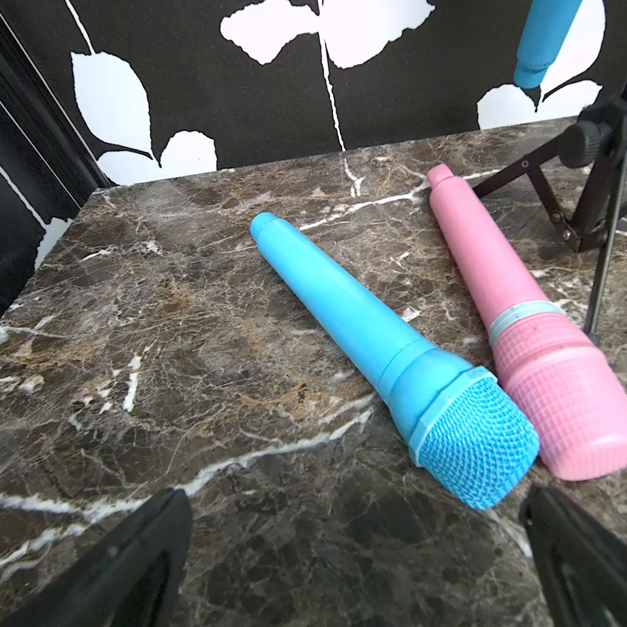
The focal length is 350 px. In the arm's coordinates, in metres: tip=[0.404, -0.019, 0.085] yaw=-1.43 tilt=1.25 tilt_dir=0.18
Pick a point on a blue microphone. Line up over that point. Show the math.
Blue microphone: pixel (367, 346)
Going straight down, the gripper lands at: (375, 562)
Error right in the image ≈ 0.001 m
Error up in the image ≈ 0.079 m
Image right, in the arm's axes = (cos(yaw), sin(yaw)) = (cos(-1.43), sin(-1.43)) = (0.140, -0.990)
Image up, in the arm's axes = (-sin(yaw), cos(yaw)) = (0.990, 0.140)
Move = error right × image right + error up × image up = 0.001 × (0.140, -0.990) + 0.079 × (0.990, 0.140) = (0.078, 0.010) m
Target = tip + move = (0.404, -0.019) + (0.078, 0.010) = (0.482, -0.009) m
Distance to move = √(0.078² + 0.010²) = 0.079 m
Lined up to begin with (within 0.02 m)? 0.079 ≥ 0.02, so no
